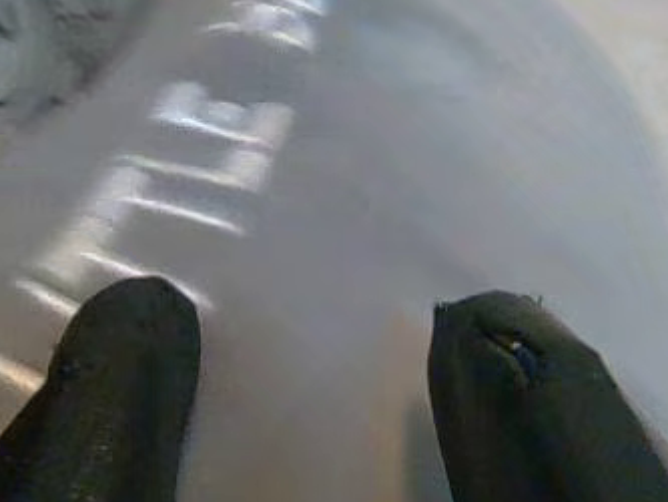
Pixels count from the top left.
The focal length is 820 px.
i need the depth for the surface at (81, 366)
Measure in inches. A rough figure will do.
~3 in

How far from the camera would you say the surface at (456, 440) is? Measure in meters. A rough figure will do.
~0.09 m

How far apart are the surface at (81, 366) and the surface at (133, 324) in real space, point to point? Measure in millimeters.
~9 mm

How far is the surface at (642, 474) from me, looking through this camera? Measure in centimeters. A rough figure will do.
~7 cm

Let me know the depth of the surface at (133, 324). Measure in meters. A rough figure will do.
~0.08 m

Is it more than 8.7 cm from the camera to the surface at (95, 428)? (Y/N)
N

